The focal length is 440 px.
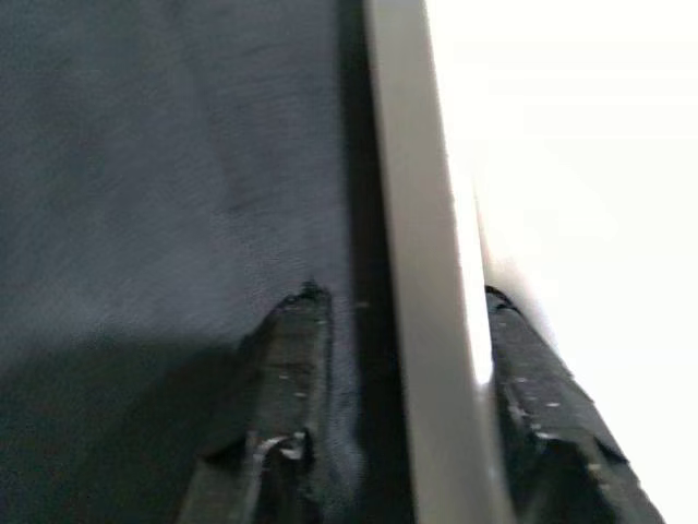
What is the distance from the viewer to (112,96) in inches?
3.97

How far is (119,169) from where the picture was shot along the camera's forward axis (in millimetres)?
96

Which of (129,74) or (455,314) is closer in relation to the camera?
(455,314)

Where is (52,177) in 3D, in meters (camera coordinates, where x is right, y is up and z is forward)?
(-0.062, 0.017, 0.092)

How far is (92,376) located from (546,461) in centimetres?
7.9

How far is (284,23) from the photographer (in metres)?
0.119

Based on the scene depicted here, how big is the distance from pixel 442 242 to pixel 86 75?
8.9cm

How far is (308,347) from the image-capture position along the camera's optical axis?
0.273 feet

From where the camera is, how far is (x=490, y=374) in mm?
67

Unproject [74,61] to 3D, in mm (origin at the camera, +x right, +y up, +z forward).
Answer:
(-62, 45, 101)

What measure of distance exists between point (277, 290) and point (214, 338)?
0.016 metres

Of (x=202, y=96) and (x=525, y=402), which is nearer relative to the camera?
(x=525, y=402)

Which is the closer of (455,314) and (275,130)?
(455,314)

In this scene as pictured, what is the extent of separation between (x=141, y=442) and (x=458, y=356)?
0.060 metres

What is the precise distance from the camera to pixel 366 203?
4.19 inches

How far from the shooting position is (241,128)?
107mm

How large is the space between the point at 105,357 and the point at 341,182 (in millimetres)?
63

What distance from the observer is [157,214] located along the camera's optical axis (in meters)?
0.096

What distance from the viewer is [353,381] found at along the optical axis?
0.091 metres

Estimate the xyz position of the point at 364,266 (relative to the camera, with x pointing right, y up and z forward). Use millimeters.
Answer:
(3, -2, 101)
